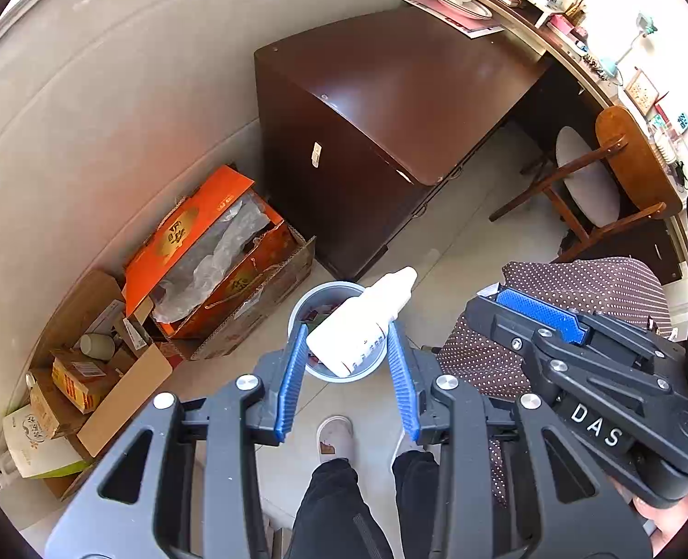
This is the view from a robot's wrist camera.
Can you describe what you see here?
A gripper with blue-padded jaws is around a white bottle above a small bin, with open cardboard boxes on the left, dark brown furniture behind, and a person's feet below.
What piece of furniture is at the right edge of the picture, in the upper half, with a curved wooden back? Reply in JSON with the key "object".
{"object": "chair"}
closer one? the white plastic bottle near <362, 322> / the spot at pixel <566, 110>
white plastic bottle near <362, 322>
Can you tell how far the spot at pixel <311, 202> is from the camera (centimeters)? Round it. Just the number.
67
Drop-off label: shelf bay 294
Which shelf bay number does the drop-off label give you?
The label gives shelf bay 294.
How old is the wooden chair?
I can't tell the chair's age from this photo.
